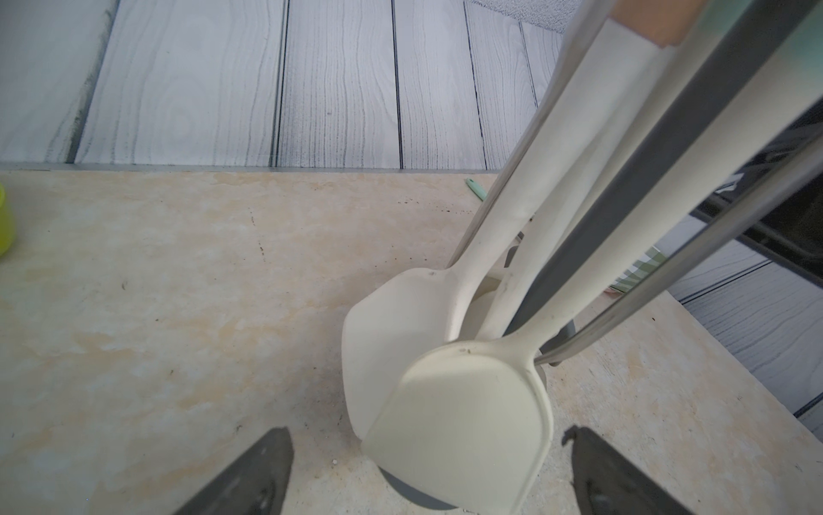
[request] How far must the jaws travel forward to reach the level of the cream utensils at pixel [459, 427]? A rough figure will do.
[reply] Roughly 4 cm
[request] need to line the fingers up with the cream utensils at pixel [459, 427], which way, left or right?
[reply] Right
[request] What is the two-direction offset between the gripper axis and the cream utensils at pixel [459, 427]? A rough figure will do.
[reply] Right: 2 cm / down: 5 cm
